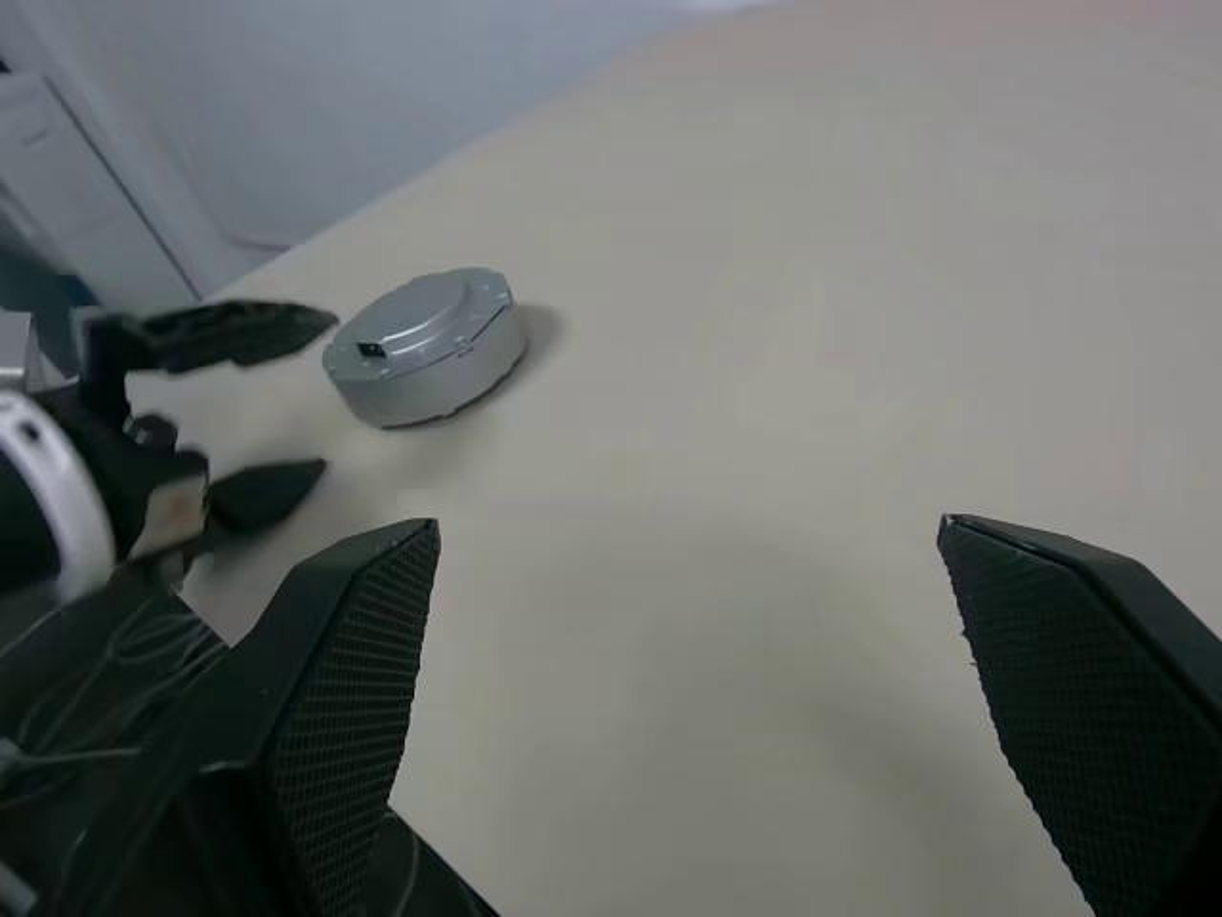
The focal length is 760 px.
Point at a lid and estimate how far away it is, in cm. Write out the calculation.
Location: (424, 342)
Edge pixels: (328, 369), (506, 281)
Size in pixels = √((506 − 328)² + (369 − 281)²) = 199 px
Real size ≈ 9.1 cm
Depth = focal length × real size / size in pixels = 760 × 9.1 / 199 = 34.8 cm
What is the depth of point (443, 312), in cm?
33.5
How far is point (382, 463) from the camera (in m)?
0.336
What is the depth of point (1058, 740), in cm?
7.4
